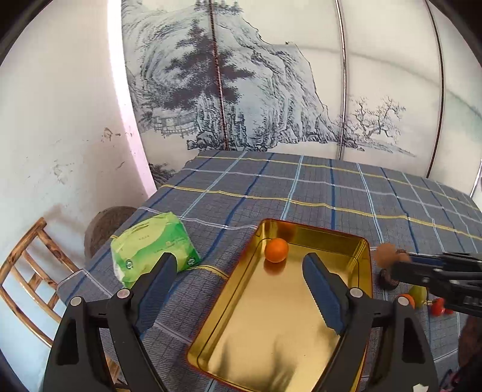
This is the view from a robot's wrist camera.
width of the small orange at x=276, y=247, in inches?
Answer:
Around 1.4 inches, I'd say.
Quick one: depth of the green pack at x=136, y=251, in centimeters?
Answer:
Estimated at 23.8 centimeters.
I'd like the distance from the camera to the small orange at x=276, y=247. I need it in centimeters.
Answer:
Looks like 26.4 centimeters.
